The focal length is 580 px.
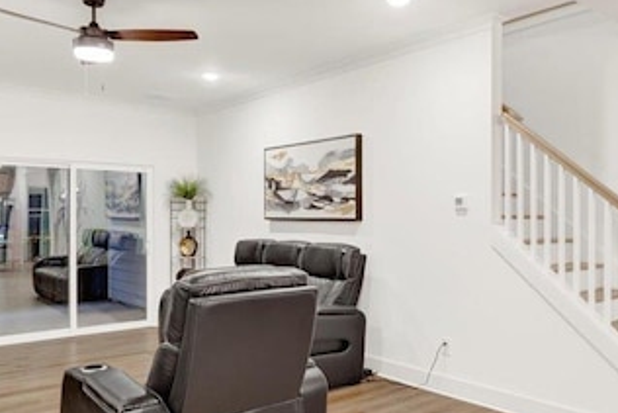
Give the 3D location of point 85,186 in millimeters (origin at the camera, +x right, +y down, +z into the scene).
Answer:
(-2600, -222, 7225)

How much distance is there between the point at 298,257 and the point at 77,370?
2995 mm

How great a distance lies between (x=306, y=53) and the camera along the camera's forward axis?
5.19 meters

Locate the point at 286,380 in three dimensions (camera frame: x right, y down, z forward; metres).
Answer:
(-0.09, 0.78, 2.61)

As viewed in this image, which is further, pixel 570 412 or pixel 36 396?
pixel 36 396

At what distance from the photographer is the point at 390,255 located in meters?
4.97

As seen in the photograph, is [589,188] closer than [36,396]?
Yes

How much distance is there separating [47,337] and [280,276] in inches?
207

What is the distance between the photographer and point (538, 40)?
5089mm

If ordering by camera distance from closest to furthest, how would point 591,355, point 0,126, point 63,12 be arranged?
point 591,355 < point 63,12 < point 0,126

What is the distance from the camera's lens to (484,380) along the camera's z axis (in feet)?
13.4

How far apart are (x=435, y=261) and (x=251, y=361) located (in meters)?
2.44

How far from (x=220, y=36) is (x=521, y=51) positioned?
276 cm

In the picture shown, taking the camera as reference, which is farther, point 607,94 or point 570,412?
point 607,94

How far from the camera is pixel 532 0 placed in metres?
3.75

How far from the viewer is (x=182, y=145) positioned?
7.89 m

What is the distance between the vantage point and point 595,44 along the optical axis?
4.60m

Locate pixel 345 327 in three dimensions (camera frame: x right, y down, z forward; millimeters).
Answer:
(313, 985, 4665)

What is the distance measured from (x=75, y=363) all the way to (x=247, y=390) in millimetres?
3773

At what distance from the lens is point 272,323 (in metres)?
2.45

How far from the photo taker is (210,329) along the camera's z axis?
2.29 m

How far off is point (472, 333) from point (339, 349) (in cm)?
109

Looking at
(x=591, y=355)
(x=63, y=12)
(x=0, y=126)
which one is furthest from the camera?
(x=0, y=126)
